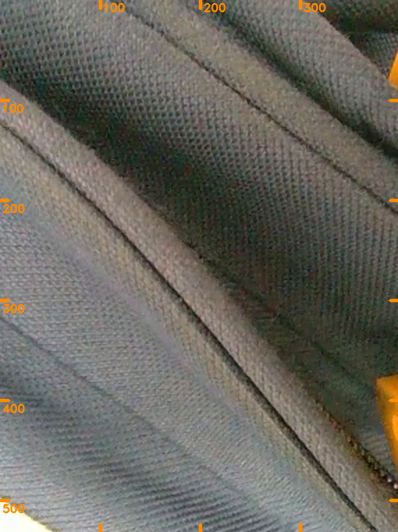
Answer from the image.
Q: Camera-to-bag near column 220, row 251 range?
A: 3.3 inches.
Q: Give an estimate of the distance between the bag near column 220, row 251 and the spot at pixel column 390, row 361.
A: 1.3 inches.
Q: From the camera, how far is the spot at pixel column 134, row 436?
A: 3.3 inches.
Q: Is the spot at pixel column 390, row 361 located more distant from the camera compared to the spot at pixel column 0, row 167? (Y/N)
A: Y.
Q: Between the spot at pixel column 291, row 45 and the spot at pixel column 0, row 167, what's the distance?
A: 1.6 inches.
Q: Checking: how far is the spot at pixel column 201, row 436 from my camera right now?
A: 3.2 inches.
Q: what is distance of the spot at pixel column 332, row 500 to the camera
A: 2.8 inches.
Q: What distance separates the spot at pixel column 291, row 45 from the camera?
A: 2.8 inches.
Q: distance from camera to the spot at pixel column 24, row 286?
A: 2.9 inches.
